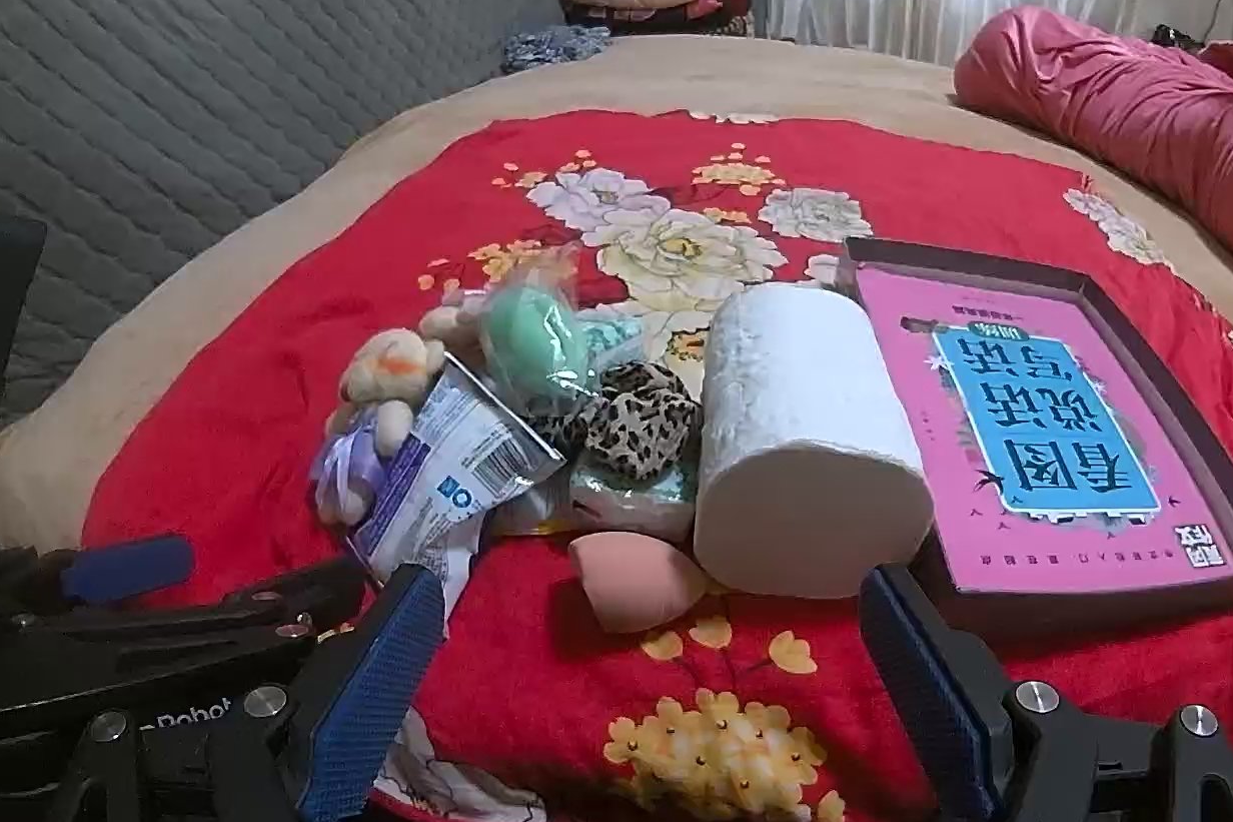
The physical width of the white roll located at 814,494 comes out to 0.080m.
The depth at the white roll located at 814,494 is 0.212m.
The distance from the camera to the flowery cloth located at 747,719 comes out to 0.212m.
